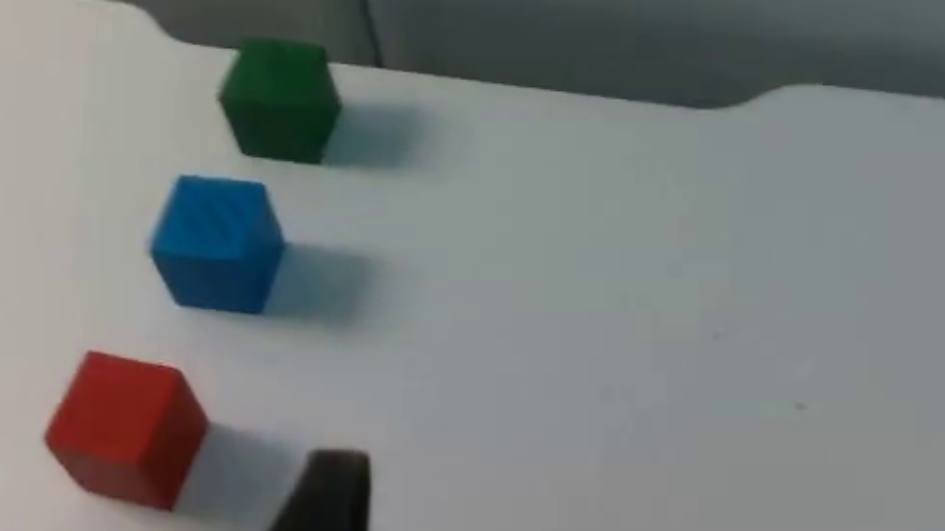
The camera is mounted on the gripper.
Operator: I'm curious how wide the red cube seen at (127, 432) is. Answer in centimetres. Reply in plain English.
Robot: 6.6 cm, roughly.
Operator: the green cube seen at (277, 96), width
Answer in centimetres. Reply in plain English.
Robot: Looks like 7.0 cm.
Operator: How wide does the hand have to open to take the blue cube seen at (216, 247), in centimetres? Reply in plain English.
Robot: Just about 7.1 cm.
